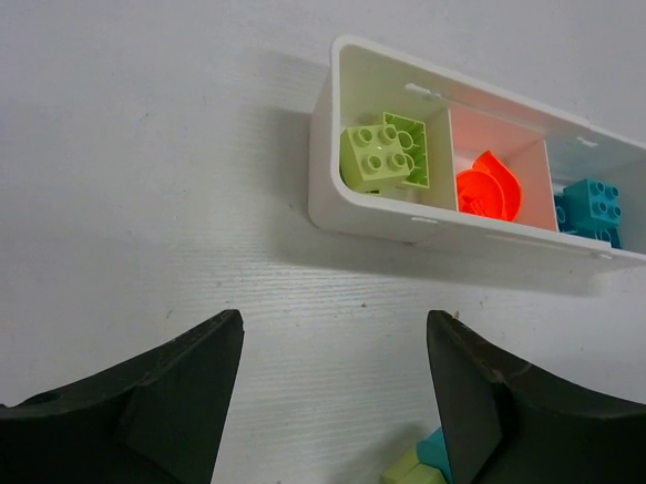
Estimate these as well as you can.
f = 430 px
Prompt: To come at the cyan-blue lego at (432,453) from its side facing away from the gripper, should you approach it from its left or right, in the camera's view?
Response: Right

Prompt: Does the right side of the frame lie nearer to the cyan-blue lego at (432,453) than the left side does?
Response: Yes

